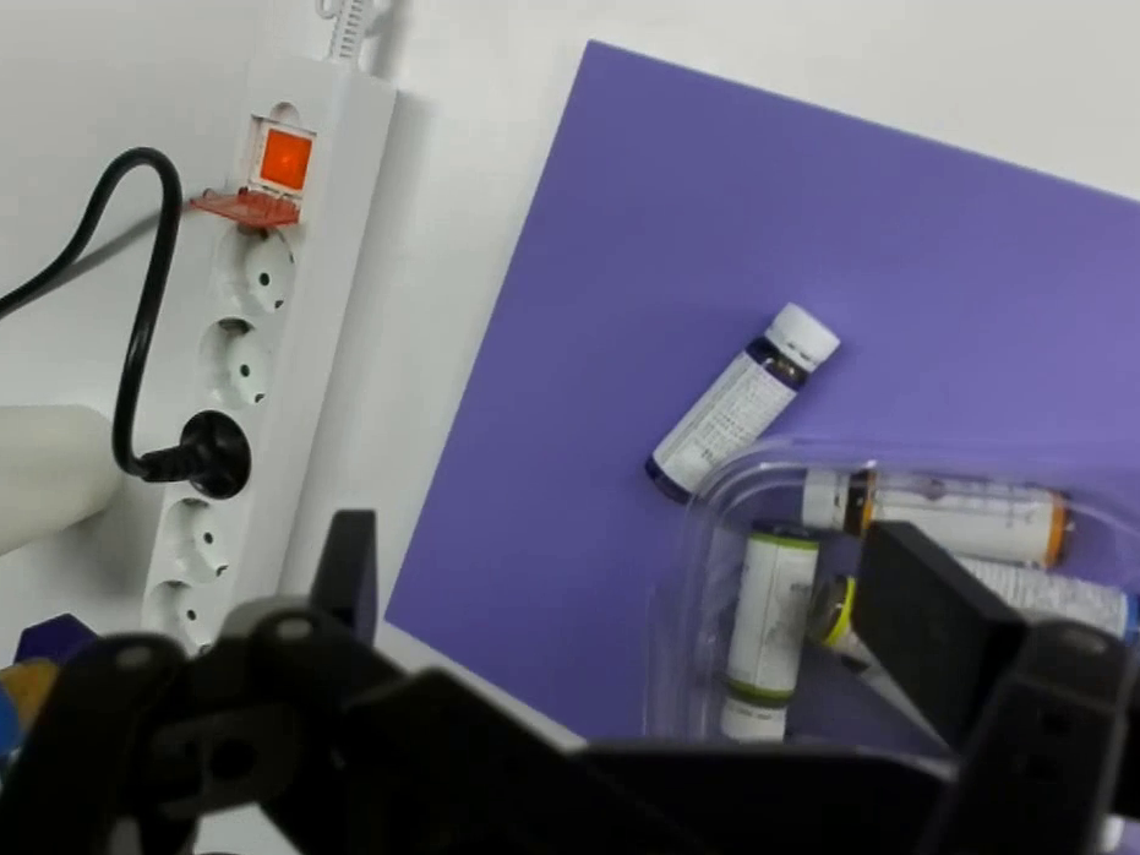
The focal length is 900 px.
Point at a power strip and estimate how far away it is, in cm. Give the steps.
Location: (272, 310)
Edges: (200, 338), (329, 370)
Size in pixels = sqrt((329 - 200)**2 + (370 - 338)**2) = 133 px
True size ~ 5.9 cm
Distance from the camera = focal length * true size / size in pixels = 900 * 5.9 / 133 = 39.9 cm
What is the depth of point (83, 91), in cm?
45.6
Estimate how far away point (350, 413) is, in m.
0.419
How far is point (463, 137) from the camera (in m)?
0.375
